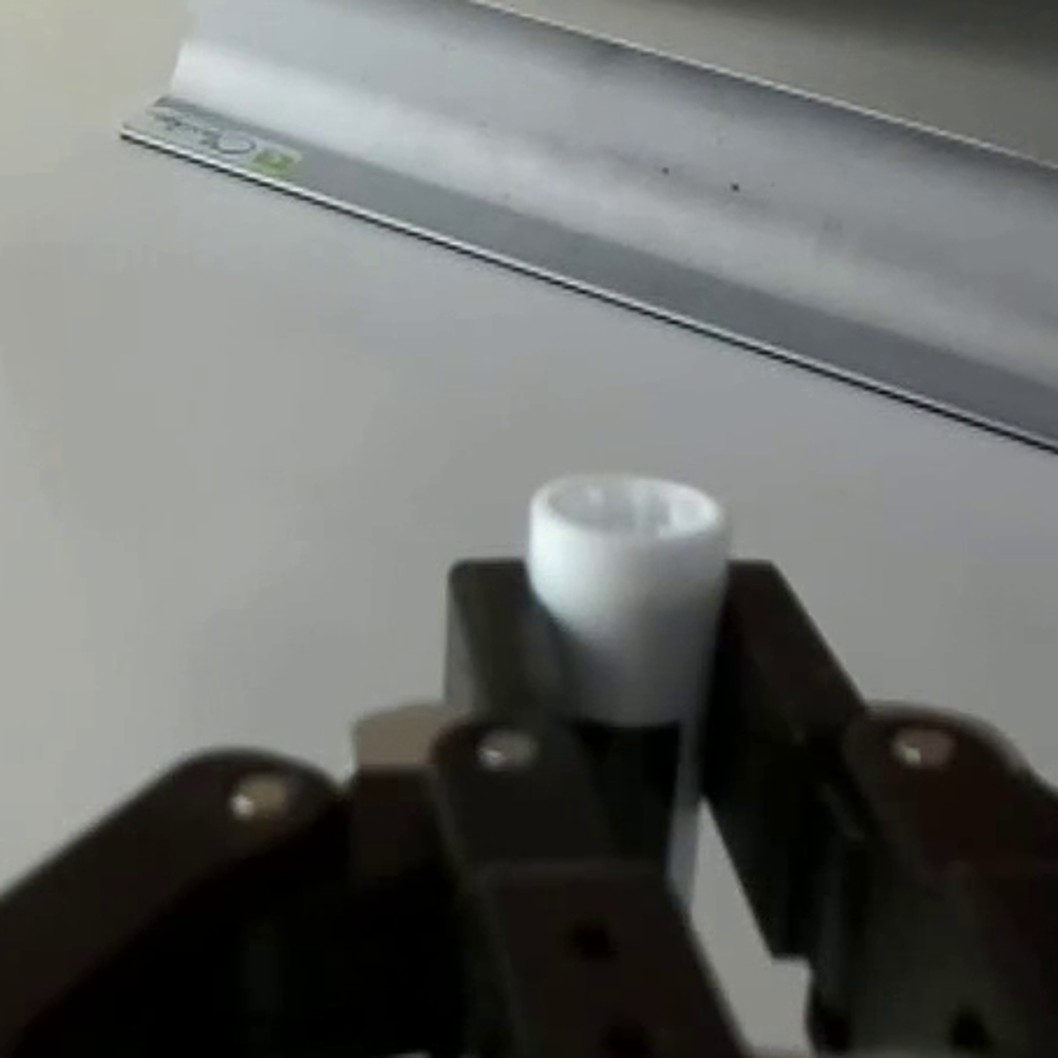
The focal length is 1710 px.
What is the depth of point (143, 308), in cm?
42.0
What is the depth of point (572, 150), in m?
0.464
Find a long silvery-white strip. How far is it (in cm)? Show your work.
Location: (753, 206)
Opposite edges: (703, 330), (778, 87)
Apparent size = √((778 − 703)² + (330 − 87)²) = 254 px
Actual size ≈ 6.3 cm
Depth = focal length × actual size / apparent size = 1710 × 6.3 / 254 = 42.4 cm
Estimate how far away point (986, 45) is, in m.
0.673
